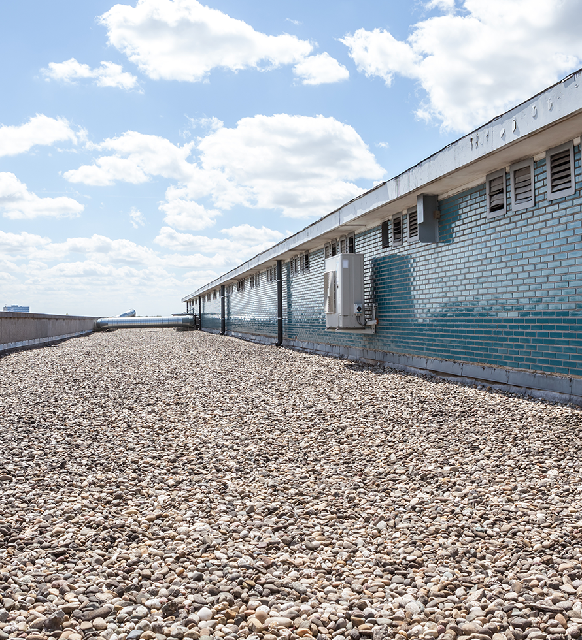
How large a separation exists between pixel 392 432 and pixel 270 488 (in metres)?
1.93

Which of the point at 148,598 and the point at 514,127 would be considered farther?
the point at 514,127

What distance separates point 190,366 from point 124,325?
96.3 feet

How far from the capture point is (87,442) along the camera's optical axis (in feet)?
16.6

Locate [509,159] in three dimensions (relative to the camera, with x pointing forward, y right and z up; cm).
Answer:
(727, 323, 237)

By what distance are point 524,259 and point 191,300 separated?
162 ft

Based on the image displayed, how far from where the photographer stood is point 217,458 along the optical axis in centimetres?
452

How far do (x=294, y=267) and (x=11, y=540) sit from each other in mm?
16180

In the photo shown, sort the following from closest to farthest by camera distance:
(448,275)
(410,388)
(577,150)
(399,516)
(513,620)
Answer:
(513,620), (399,516), (577,150), (410,388), (448,275)

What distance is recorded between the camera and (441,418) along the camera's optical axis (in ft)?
18.9

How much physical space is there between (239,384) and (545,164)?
5801 millimetres

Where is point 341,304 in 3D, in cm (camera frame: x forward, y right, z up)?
(1199, 122, 37)

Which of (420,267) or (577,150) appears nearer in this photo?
(577,150)

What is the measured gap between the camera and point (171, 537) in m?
3.00

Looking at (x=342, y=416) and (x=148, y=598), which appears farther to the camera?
(x=342, y=416)

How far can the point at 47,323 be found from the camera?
22.8m

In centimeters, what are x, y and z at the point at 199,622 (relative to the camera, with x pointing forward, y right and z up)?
(220, -41, -135)

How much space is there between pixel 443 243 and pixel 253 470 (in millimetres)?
6688

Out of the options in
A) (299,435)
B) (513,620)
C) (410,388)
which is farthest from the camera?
(410,388)

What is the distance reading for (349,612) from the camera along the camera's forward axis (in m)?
2.24

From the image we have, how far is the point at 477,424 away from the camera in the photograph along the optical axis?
545cm

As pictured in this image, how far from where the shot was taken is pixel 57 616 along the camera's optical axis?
2.21m

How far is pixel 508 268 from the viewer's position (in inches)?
299
